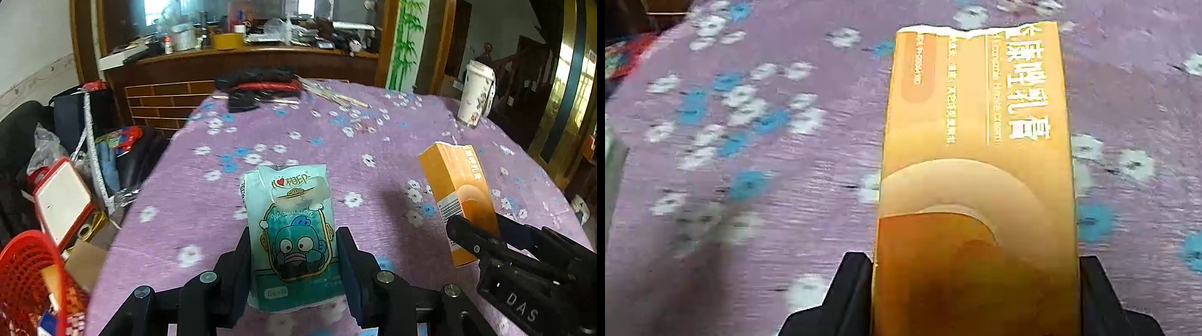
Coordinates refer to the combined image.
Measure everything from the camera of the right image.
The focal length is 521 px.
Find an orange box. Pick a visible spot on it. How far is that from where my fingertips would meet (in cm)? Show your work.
Where the fingertips would meet: pixel (971, 275), depth ≈ 12.9 cm
Orange box: pixel (978, 226), depth ≈ 11.3 cm
Forward = object depth − fingertip depth = 11.3 − 12.9 = -1.6 cm
Right of the fingertips ≈ 0.1 cm
Down from the fingertips ≈ -1.6 cm
Total distance = √(forward² + right² + down²) = √((-1.6)² + 0.1² + (-1.6)²) = 2.3 cm
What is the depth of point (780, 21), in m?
0.415
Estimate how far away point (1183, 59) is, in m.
0.313
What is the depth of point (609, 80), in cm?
83.9
